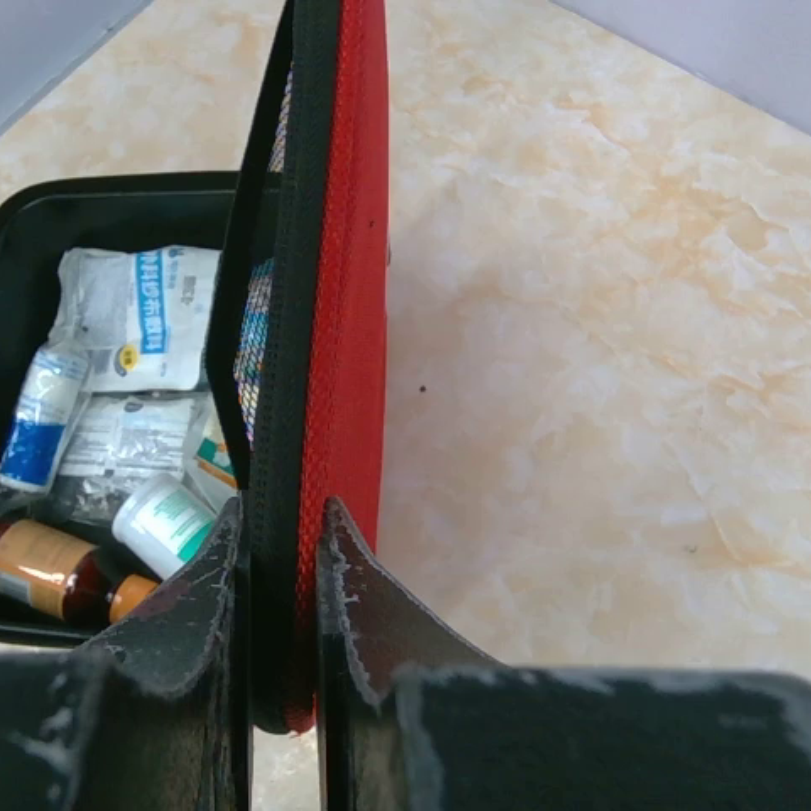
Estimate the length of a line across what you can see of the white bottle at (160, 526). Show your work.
Real span ≈ 4.1 cm
Opposite edges: (137, 553), (190, 494)
Span in the image = √((190 - 137)² + (553 - 494)²) = 79 px
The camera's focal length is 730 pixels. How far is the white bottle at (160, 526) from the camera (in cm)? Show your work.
Depth = focal length × real span / span in the image = 730 × 4.1 / 79 = 37.9 cm
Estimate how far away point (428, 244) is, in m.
0.47
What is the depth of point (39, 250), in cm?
44.8
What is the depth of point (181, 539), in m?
0.37
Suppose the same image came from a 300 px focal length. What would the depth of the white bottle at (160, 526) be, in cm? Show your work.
Depth = focal length × real span / span in the image = 300 × 4.1 / 79 = 15.6 cm
